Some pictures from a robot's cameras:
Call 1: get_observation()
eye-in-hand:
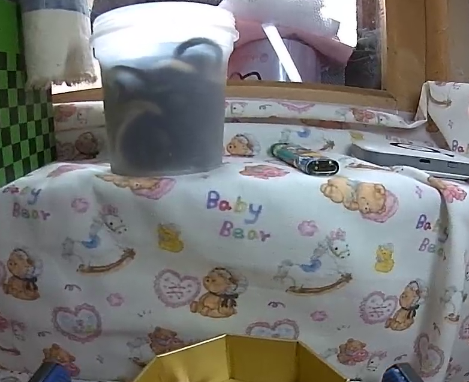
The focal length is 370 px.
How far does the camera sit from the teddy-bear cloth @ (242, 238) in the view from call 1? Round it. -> 20 centimetres
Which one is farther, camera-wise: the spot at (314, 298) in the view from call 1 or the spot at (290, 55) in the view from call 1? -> The spot at (290, 55) in the view from call 1
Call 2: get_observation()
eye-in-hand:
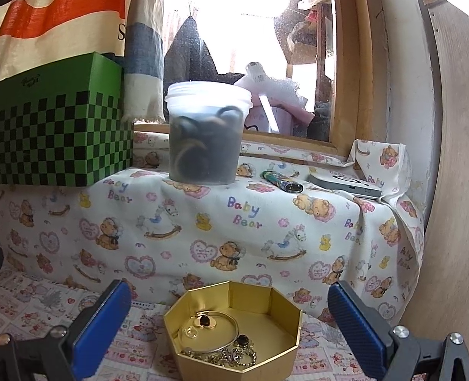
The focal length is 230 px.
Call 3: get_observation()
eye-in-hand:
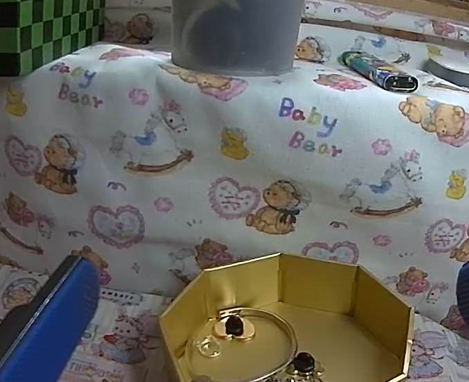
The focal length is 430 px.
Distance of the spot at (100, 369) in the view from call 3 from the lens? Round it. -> 21 centimetres
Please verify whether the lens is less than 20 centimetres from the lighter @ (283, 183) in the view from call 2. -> Nope
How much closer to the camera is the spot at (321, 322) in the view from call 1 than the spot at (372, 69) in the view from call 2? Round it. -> 9 centimetres
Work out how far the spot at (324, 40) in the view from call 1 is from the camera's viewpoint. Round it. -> 38 centimetres
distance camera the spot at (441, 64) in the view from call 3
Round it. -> 25 centimetres
